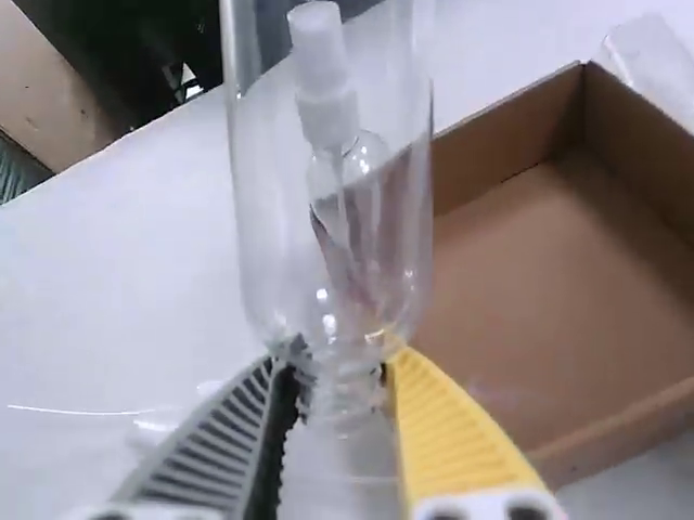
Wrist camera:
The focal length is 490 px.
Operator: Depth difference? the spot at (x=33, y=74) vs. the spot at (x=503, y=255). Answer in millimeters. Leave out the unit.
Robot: 798
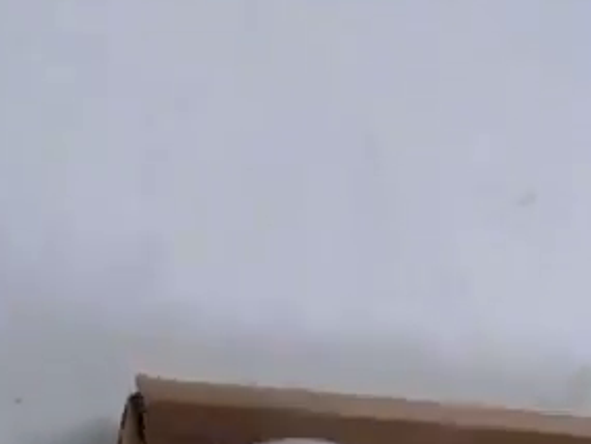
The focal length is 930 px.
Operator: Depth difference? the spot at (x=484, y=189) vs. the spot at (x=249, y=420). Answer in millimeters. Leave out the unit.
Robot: 67
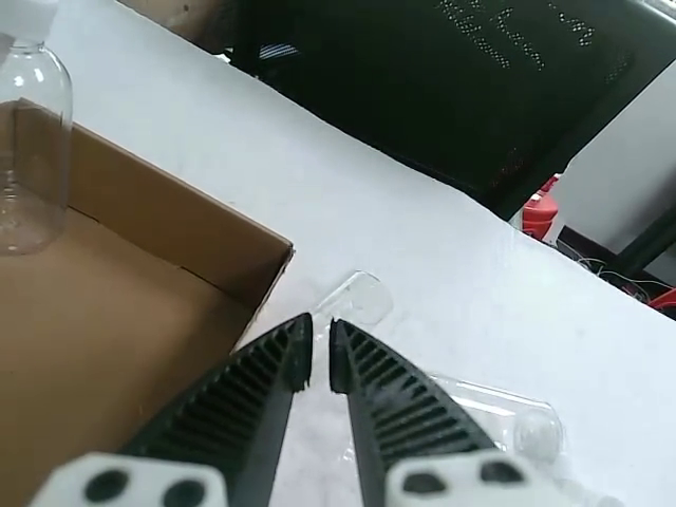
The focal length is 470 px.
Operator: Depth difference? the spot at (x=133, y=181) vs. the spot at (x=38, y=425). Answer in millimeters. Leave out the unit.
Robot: 52
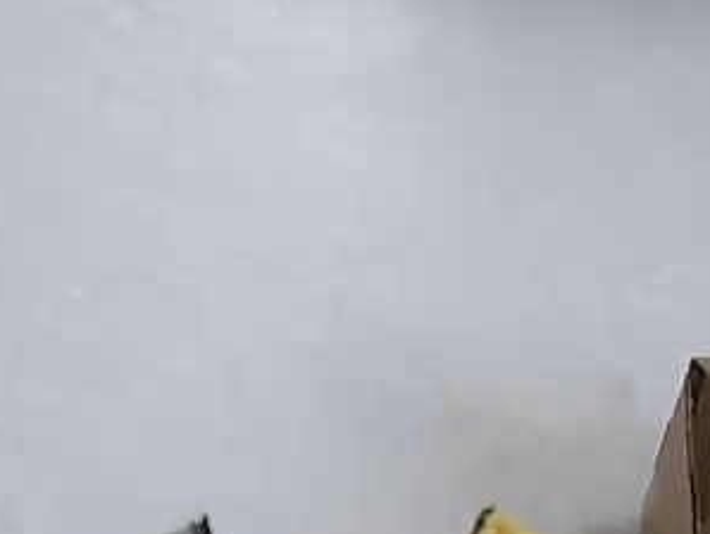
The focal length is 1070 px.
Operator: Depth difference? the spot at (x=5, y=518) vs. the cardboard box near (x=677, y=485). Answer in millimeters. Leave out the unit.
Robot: 44
